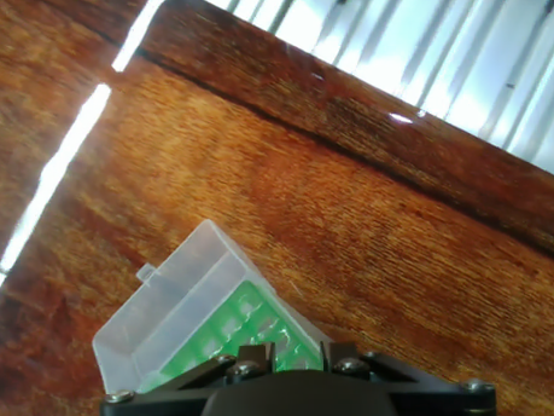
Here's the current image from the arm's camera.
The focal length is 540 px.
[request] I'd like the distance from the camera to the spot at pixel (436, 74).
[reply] 45.2 centimetres
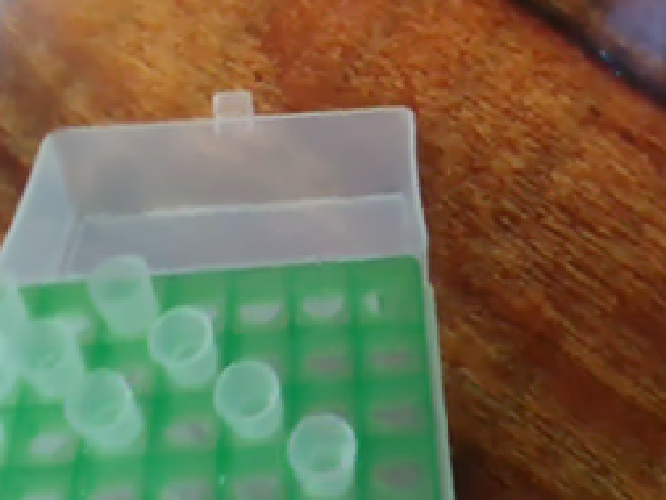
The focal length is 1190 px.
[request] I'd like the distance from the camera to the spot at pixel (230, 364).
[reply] 31.3 centimetres
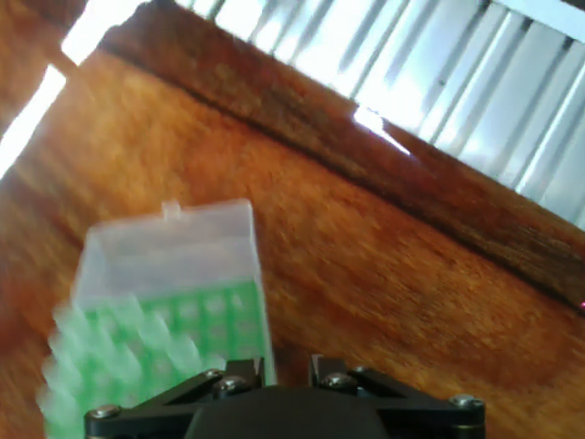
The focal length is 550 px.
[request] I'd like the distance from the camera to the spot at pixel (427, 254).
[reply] 46.3 centimetres
